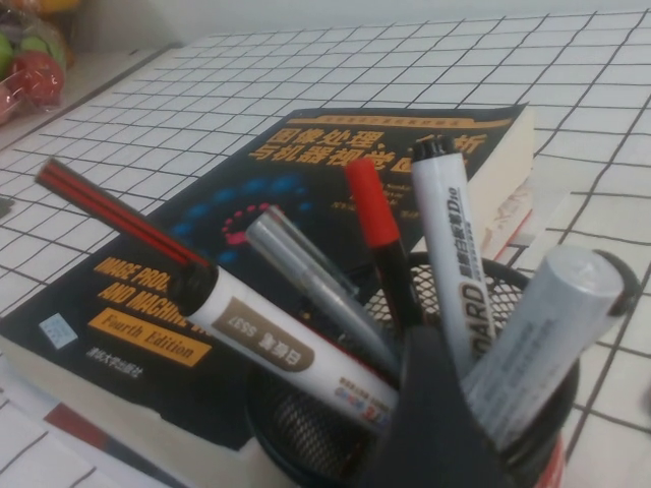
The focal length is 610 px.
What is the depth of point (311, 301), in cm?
20.0
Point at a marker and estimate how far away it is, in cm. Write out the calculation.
Location: (437, 167)
Edges: (429, 261), (479, 252)
Size in pixels = √((479 - 429)² + (261 - 252)²) = 51 px
True size ≈ 1.5 cm
Depth = focal length × true size / size in pixels = 610 × 1.5 / 51 = 17.9 cm
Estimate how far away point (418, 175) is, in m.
0.180
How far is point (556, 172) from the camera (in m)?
0.409
